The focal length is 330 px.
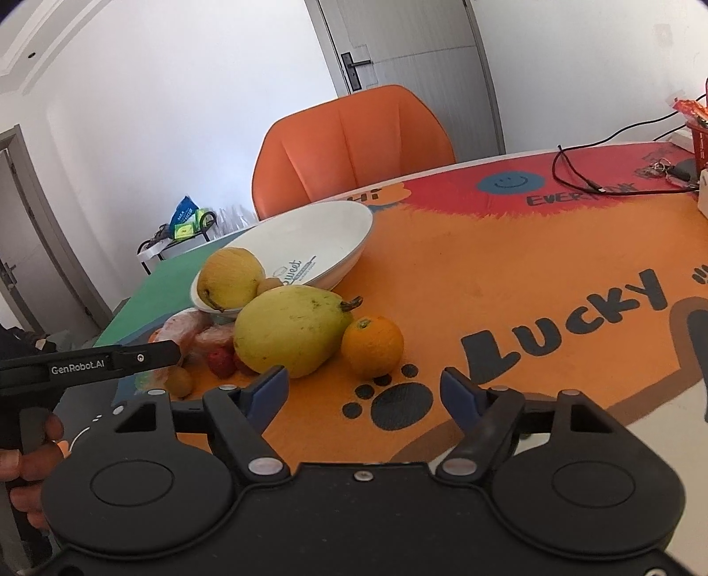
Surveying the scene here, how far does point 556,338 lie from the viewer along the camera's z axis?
7.12 inches

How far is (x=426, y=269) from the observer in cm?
28.5

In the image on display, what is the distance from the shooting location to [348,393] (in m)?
0.200

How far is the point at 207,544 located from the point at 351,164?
2.615 feet

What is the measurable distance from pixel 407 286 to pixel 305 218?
0.183m

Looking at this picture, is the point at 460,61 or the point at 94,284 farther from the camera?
the point at 94,284

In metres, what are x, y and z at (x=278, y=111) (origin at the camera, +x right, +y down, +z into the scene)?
(-0.487, -1.030, 1.634)

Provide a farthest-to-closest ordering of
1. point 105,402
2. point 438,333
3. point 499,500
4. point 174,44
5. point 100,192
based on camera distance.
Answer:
point 100,192
point 174,44
point 105,402
point 438,333
point 499,500

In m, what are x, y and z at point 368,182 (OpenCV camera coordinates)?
(0.011, -0.262, 0.757)

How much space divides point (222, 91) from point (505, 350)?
202.6 cm

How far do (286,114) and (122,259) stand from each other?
1.772 m

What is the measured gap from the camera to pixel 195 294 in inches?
11.83

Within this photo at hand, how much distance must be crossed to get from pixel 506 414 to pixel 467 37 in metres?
2.028

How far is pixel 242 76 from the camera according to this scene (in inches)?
58.97

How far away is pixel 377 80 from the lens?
1549 mm

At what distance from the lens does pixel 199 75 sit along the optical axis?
57.49 inches

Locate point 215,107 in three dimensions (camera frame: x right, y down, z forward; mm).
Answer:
(-875, -1096, 1586)

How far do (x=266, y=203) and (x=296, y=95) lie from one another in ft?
4.097

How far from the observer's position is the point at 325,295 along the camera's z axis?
21.4 cm

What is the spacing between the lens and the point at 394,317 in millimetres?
247

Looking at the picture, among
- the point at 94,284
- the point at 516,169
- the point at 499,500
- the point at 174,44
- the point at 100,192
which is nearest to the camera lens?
the point at 499,500

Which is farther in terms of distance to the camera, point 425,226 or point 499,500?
point 425,226

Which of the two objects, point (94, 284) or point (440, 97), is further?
point (94, 284)
